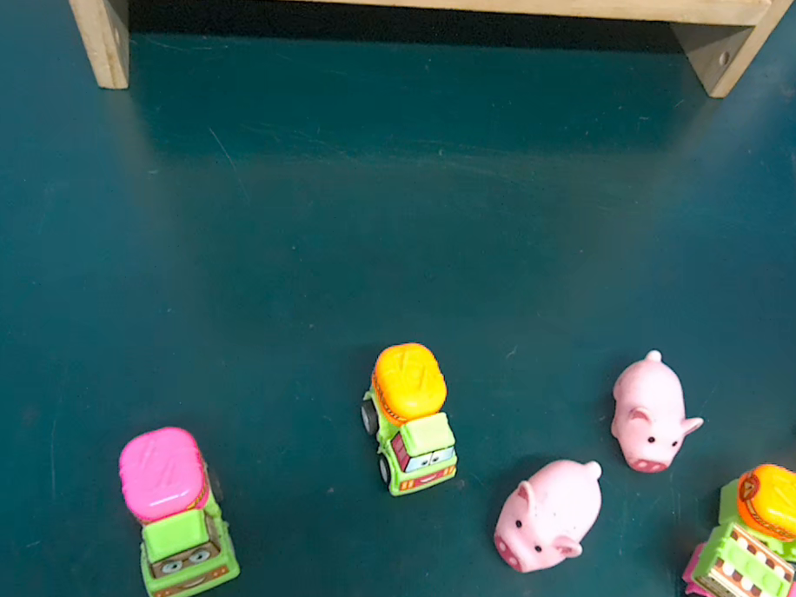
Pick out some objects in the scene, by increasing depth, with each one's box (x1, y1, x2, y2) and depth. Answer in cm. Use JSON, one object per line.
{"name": "green toy truck", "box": [362, 343, 457, 495], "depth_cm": 22.7}
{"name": "pink toy pig", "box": [494, 460, 601, 573], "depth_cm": 22.7}
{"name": "pink toy pig", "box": [612, 350, 704, 473], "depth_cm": 25.9}

